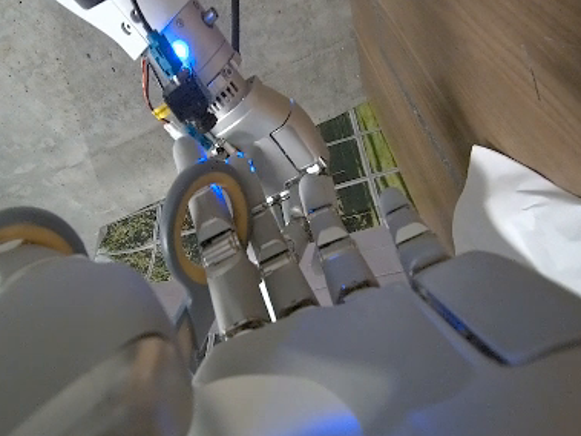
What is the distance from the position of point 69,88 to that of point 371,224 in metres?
0.777

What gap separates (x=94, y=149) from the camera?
929 mm

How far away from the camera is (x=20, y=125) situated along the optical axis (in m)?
0.831

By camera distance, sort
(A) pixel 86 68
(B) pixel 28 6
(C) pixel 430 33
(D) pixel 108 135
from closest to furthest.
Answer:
(C) pixel 430 33 < (B) pixel 28 6 < (A) pixel 86 68 < (D) pixel 108 135

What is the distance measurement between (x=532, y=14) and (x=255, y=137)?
200mm

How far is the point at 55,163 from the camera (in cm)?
93.9

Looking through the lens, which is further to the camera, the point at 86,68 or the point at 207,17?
the point at 86,68

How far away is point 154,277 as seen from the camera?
855mm

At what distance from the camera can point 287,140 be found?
30.1cm

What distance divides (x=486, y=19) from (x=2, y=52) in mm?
919

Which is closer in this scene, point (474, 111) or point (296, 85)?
point (474, 111)

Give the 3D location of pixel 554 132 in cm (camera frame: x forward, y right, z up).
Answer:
(24.2, 17.0, 5.1)

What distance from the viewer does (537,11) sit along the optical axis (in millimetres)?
223

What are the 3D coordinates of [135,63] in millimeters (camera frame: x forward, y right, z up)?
(782, -371, 337)

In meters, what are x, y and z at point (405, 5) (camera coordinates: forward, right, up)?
(0.444, 0.140, 0.242)

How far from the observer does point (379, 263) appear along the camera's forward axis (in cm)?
70.2

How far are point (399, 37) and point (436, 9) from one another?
149mm

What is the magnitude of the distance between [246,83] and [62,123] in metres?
0.815

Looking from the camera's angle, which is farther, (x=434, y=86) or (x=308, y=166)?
(x=434, y=86)

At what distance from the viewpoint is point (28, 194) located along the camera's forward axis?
100.0cm

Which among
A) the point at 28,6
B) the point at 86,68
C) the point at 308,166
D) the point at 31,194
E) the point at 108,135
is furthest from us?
the point at 31,194

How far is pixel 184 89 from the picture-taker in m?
0.233

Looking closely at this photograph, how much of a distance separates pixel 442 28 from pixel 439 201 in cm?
25.8
